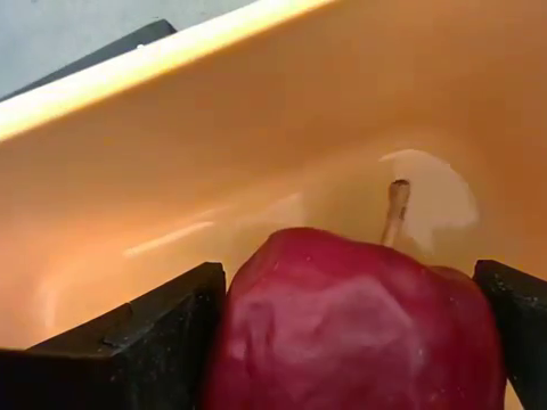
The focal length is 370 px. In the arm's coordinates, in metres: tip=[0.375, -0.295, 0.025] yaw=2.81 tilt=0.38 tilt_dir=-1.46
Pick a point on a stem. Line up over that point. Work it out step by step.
Stem: at (396, 205)
Going straight down, the gripper lands at: (355, 270)
Gap right in the picture ≈ 0.012 m
Gap up in the picture ≈ 0.019 m
Picture right, in the arm's axes = (cos(yaw), sin(yaw)) = (cos(2.81), sin(2.81)) = (-0.946, 0.326)
Picture up, in the arm's axes = (-sin(yaw), cos(yaw)) = (-0.326, -0.946)
Move = gap right × picture right + gap up × picture up = 0.012 × (-0.946, 0.326) + 0.019 × (-0.326, -0.946) = (-0.018, -0.014) m
Goal = tip + move = (0.375, -0.295) + (-0.018, -0.014) = (0.357, -0.309) m
Distance to move = √((-0.018)² + (-0.014)²) = 0.023 m
Lined up to begin with (within 0.02 m)? 0.023 ≥ 0.02, so no
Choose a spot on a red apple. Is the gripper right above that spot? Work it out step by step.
Red apple: at (357, 325)
Going straight down, the gripper lands at: (355, 270)
Gap right in the picture ≈ 0.003 m
Gap up in the picture ≈ -0.005 m
Picture right, in the arm's axes = (cos(yaw), sin(yaw)) = (cos(2.81), sin(2.81)) = (-0.946, 0.326)
Picture up, in the arm's axes = (-sin(yaw), cos(yaw)) = (-0.326, -0.946)
Move = gap right × picture right + gap up × picture up = 0.003 × (-0.946, 0.326) + (-0.005) × (-0.326, -0.946) = (-0.001, 0.006) m
Goal = tip + move = (0.375, -0.295) + (-0.001, 0.006) = (0.374, -0.289) m
Distance to move = √((-0.001)² + 0.006²) = 0.006 m
Lined up (within 0.02 m)? 0.006 < 0.02, so yes
